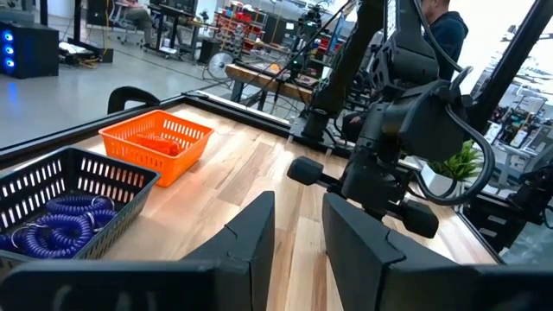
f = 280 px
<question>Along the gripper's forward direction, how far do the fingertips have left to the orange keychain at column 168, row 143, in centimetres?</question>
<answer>about 34.8 centimetres</answer>
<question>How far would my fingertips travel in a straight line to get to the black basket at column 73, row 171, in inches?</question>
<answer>about 13.2 inches</answer>
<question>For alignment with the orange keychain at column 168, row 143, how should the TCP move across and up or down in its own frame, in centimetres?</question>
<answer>left 19.6 centimetres; down 8.0 centimetres</answer>
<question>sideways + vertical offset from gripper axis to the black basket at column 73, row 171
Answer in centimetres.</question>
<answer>left 25.4 centimetres; down 7.1 centimetres</answer>
